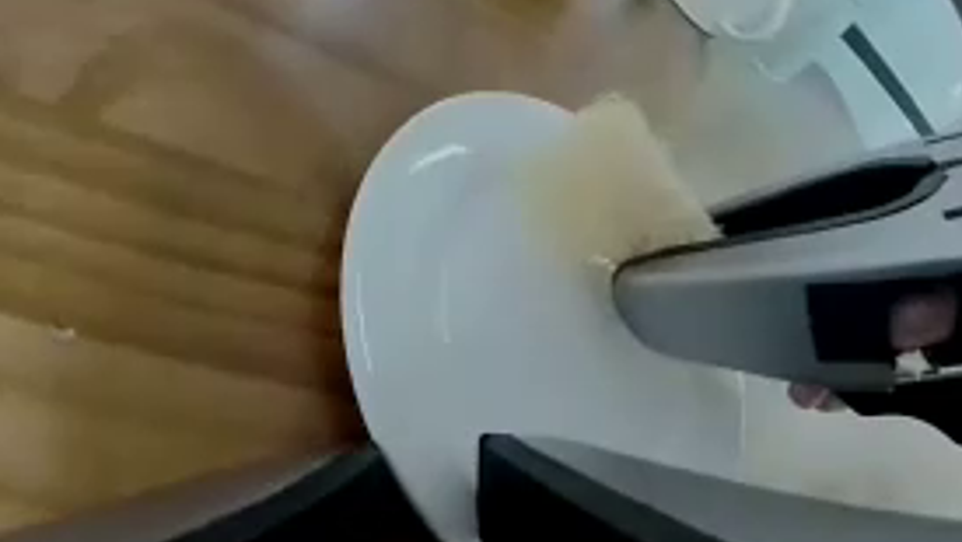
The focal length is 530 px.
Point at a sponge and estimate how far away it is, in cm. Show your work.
Pixel: (606, 194)
Endpoints: (544, 243), (670, 160)
Apparent size = √((670 - 544)² + (243 - 160)²) = 151 px
Actual size ≈ 4.6 cm
Depth = focal length × actual size / apparent size = 530 × 4.6 / 151 = 16.1 cm
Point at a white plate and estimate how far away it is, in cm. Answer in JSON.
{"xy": [467, 323], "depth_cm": 13.5}
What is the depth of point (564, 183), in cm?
15.8
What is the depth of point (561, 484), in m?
0.078
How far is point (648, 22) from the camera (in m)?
0.311
